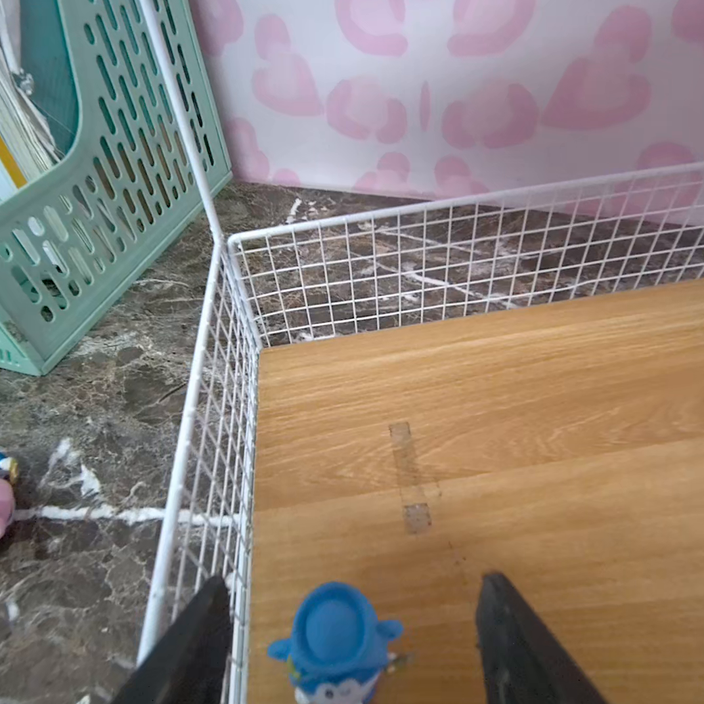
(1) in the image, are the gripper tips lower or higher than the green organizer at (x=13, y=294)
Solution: Lower.
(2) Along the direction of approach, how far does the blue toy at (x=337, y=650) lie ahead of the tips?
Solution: Roughly 1.0 cm.
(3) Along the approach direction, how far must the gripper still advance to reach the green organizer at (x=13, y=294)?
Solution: Roughly 17.3 cm.
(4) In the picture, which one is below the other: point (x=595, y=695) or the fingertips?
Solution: Point (x=595, y=695).
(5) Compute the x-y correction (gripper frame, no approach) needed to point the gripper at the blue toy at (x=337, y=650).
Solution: 0.5 cm left, then 3.4 cm down.
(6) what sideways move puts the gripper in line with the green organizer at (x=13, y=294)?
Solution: 19.5 cm left.
